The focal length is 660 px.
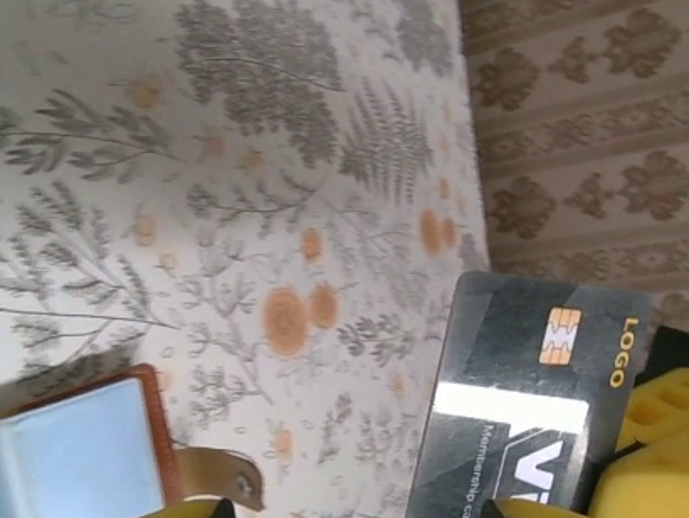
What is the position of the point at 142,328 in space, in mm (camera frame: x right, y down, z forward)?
(-88, 31, 284)

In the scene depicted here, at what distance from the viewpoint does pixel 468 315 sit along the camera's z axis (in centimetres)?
11.2

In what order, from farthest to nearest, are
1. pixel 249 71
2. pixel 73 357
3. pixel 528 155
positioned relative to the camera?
1. pixel 528 155
2. pixel 249 71
3. pixel 73 357

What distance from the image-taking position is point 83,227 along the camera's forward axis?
266 millimetres

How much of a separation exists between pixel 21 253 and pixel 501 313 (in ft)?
0.637

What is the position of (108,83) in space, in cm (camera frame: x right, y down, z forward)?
(-10.2, -7.6, 28.6)

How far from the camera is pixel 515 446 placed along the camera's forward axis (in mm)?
123

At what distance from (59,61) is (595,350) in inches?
9.29

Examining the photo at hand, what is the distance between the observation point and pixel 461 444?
4.60 inches

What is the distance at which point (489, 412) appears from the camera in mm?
118

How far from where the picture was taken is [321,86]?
0.435 metres

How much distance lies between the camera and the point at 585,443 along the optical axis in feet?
0.433

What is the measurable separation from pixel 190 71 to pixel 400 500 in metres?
0.315

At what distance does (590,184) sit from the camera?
0.678 m

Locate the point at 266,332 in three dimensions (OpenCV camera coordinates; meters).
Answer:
(-0.042, 0.040, 0.356)

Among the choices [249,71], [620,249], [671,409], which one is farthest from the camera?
[620,249]

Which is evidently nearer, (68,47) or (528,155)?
(68,47)

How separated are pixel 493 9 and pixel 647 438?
0.668 m

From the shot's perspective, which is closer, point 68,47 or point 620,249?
point 68,47

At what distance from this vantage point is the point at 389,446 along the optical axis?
0.451m

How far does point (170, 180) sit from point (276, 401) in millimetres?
131

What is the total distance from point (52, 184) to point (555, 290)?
20.8cm

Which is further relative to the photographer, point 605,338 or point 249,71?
point 249,71
